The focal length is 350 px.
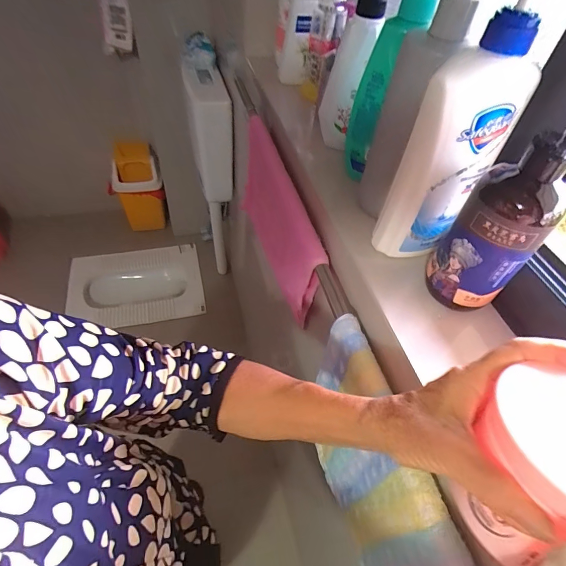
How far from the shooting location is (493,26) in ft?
0.870

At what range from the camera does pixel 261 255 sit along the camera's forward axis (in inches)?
59.58

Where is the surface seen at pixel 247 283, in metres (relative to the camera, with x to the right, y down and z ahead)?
(-0.165, 0.001, 1.636)

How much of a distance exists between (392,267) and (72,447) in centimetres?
34.3

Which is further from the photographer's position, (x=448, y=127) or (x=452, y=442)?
(x=448, y=127)

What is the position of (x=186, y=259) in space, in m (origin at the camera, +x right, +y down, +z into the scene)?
(-0.477, -0.118, 1.746)

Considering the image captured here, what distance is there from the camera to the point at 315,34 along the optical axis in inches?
23.27

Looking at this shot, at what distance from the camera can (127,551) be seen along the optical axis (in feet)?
0.822

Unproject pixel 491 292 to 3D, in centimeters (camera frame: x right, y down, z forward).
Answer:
(19.9, 0.9, 33.6)

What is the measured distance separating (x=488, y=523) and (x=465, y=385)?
0.076m

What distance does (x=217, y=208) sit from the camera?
1392 millimetres

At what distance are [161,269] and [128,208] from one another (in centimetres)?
33.1

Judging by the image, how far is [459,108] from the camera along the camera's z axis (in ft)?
0.907

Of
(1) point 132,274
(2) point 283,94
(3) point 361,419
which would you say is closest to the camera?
(3) point 361,419

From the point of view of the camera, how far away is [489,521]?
0.202 metres

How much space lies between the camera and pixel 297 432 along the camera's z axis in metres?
0.285

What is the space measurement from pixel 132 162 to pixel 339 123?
1427 mm

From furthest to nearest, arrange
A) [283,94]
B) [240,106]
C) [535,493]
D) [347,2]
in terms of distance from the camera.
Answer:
[240,106] > [283,94] > [347,2] > [535,493]

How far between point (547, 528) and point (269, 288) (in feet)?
4.854

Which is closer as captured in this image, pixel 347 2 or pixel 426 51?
pixel 426 51

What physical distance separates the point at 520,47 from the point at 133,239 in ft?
6.145

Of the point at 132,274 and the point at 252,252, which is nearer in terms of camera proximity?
the point at 252,252

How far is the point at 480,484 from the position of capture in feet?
0.612
